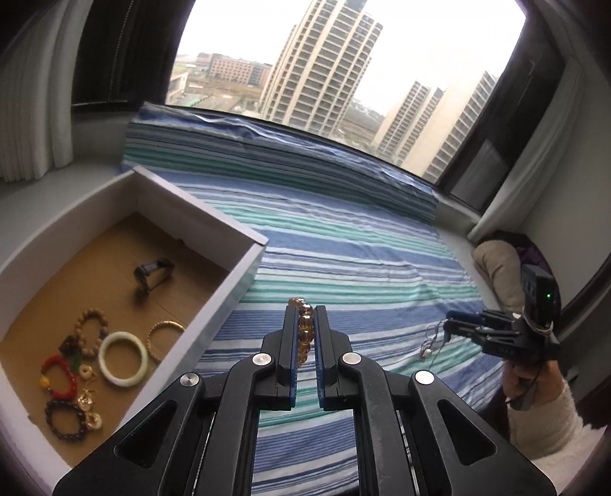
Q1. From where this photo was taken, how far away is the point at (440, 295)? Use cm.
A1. Roughly 61.8 cm.

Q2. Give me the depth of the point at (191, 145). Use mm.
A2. The camera is 547 mm from the point at (191, 145).

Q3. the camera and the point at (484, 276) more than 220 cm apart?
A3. no

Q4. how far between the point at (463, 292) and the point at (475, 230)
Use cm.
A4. ~66.0 cm

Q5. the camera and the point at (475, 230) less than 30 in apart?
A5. no

